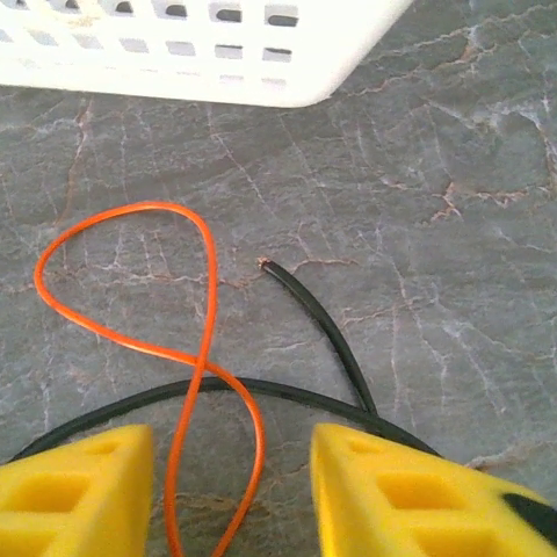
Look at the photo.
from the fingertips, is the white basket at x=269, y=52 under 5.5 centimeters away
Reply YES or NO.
NO.
